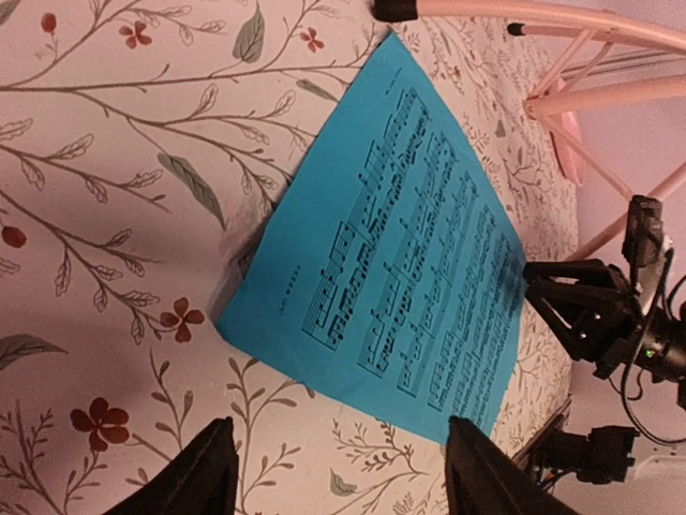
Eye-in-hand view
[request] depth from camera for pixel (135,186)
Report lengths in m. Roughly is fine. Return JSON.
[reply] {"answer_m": 0.10}
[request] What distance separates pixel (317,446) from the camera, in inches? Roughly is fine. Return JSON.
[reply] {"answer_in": 6}
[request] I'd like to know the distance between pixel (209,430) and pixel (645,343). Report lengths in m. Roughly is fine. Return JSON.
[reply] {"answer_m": 0.34}
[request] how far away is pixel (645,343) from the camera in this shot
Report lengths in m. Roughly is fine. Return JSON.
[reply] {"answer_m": 0.23}
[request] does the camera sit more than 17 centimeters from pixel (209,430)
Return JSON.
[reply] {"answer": false}
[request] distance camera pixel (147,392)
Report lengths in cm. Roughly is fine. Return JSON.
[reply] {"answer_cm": 10}
